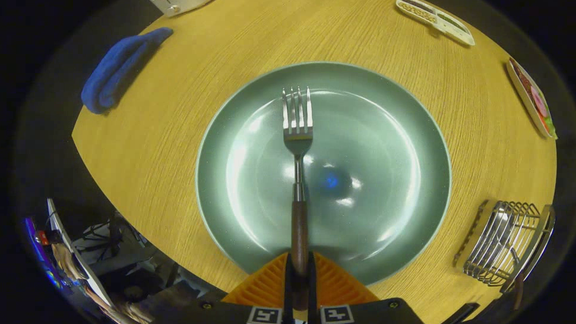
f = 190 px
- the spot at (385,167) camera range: 14.9 centimetres
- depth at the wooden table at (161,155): 19.0 centimetres
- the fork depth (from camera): 15.5 centimetres
